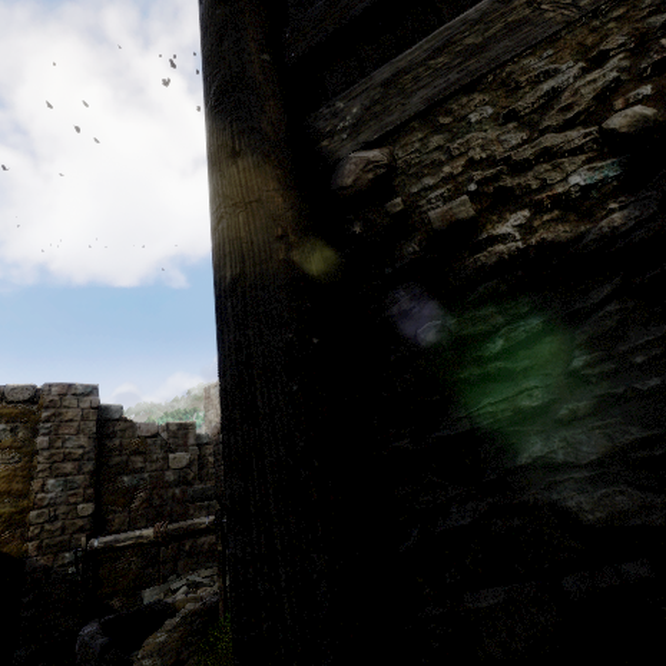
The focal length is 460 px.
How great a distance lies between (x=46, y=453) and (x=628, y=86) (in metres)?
13.8

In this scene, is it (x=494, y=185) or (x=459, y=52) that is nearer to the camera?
(x=494, y=185)

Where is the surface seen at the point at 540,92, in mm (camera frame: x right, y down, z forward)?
(920, -1066, 1864)

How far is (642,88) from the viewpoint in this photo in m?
1.65

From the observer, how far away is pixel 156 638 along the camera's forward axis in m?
6.93

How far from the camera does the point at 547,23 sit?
1.88 m

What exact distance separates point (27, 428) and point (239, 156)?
41.7 ft

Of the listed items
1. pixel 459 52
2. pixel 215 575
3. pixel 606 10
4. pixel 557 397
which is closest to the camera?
pixel 557 397

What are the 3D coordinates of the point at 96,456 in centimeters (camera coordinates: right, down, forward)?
(-627, 319, 1318)

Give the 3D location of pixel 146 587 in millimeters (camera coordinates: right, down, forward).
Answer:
(-4749, 6492, 13028)

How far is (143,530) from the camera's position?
26.7 feet

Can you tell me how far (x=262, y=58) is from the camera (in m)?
2.63

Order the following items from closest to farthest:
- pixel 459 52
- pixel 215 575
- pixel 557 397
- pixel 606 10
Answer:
pixel 557 397
pixel 606 10
pixel 459 52
pixel 215 575

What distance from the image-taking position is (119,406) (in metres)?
13.9

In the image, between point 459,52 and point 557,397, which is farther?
point 459,52

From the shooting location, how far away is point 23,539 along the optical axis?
38.3 feet

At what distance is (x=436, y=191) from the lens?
2.04 meters

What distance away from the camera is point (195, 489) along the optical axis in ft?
48.0

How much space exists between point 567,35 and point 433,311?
138 cm

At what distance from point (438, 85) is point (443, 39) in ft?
0.90

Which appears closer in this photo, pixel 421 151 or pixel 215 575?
pixel 421 151

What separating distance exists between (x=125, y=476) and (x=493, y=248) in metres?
13.9

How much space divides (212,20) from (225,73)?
55cm
